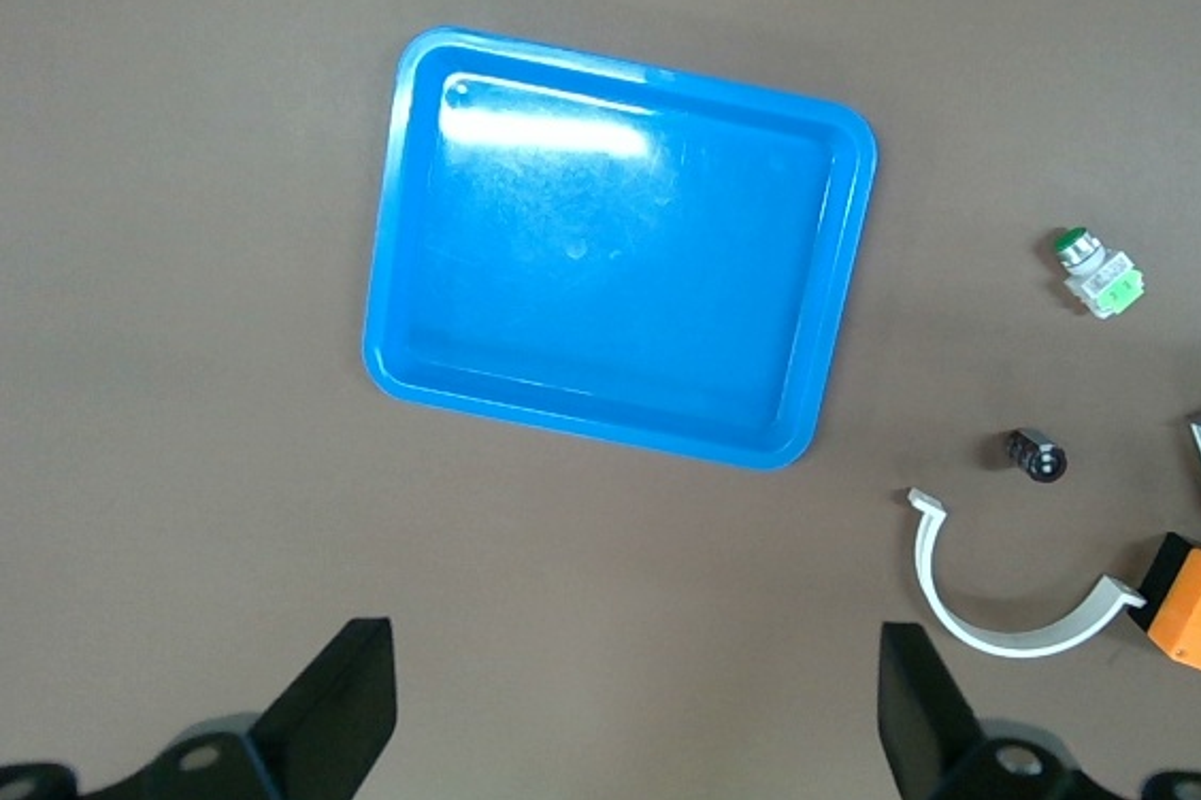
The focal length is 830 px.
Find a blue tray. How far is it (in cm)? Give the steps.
Location: (618, 241)
Edge pixels: (381, 204), (845, 294)
Apparent size = √((845 − 381)² + (294 − 204)²) = 473 px
Physical size ≈ 33.3 cm
Depth = focal length × physical size / apparent size = 830 × 33.3 / 473 = 58.4 cm
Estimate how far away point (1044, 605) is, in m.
0.66
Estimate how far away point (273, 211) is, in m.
0.61
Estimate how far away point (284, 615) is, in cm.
66.8
